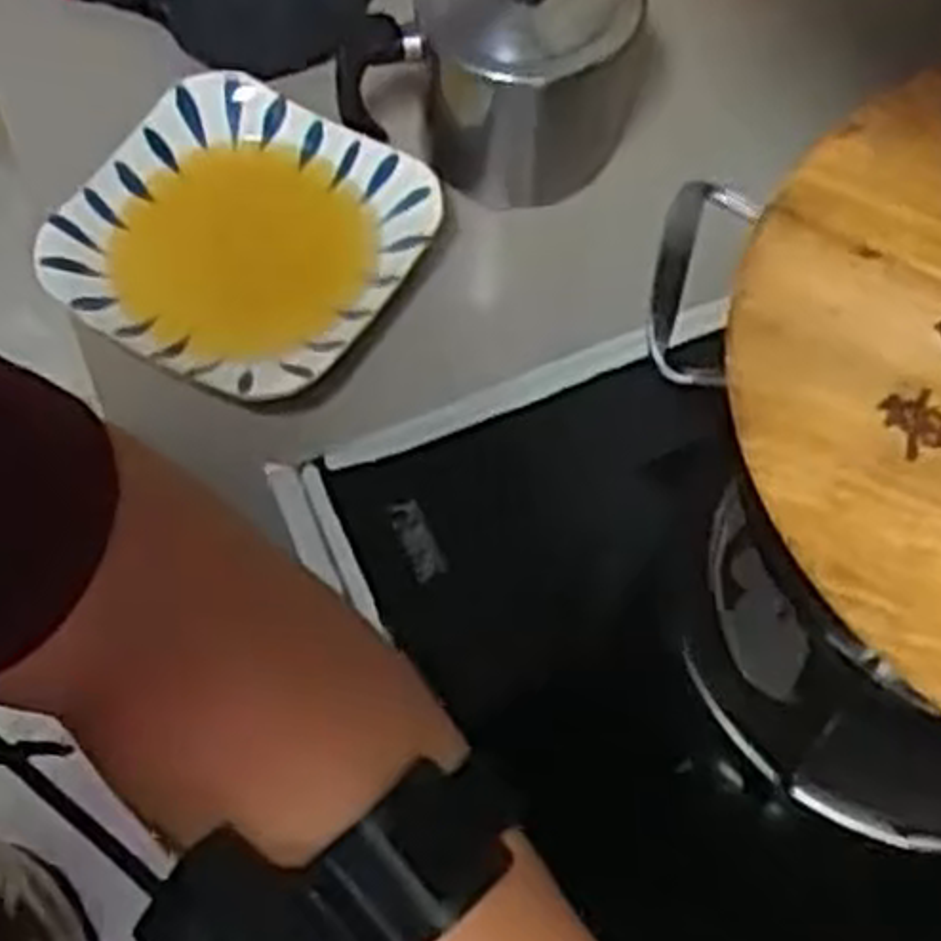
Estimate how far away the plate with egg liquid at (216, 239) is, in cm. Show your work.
Edge pixels: (95, 172), (382, 314)
Physical size ≈ 17.8 cm
Apparent size = √((382 − 95)² + (314 − 172)²) = 320 px
Focal length ≈ 1430 px
Distance from the camera = focal length × physical size / apparent size = 1430 × 17.8 / 320 = 79.5 cm
